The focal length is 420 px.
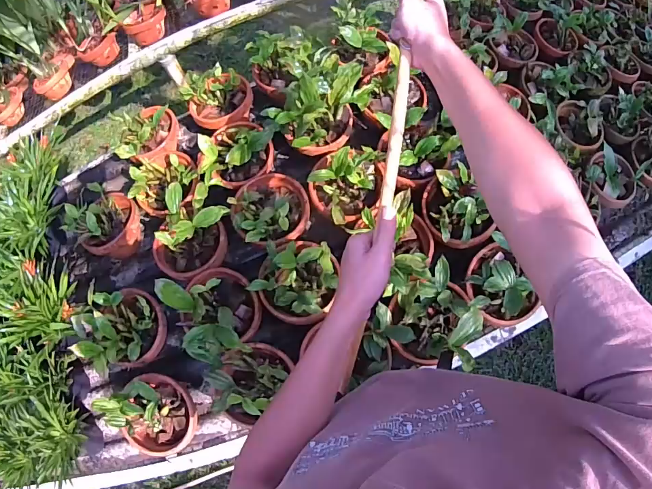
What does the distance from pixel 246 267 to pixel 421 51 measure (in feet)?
2.25

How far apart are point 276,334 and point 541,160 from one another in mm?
685

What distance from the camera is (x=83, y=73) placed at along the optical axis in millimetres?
1939

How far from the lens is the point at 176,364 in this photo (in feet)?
3.02

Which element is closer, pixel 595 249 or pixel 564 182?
pixel 595 249

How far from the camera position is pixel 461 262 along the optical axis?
2.776 feet

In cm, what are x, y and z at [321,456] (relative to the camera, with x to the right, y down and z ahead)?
(-0.5, 19.9, 35.7)

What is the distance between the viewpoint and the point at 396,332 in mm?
741

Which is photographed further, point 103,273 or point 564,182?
point 103,273

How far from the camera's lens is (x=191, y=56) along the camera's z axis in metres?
2.10

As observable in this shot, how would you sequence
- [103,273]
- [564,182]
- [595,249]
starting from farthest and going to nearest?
[103,273] > [564,182] > [595,249]

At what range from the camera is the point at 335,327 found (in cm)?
47.8

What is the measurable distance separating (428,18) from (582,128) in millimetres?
686

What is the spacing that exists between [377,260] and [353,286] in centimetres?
4.1

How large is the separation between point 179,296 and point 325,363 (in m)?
0.39

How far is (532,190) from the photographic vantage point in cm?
36.1

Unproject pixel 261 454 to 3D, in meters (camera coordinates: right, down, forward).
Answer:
(-0.070, 0.228, 0.411)

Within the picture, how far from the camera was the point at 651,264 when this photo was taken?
1.38 m

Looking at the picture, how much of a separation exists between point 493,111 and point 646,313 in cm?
25.4

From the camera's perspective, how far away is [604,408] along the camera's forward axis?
202 mm

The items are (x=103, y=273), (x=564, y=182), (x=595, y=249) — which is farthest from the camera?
(x=103, y=273)

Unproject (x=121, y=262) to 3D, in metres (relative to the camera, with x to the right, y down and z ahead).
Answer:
(-0.545, 0.053, 1.025)
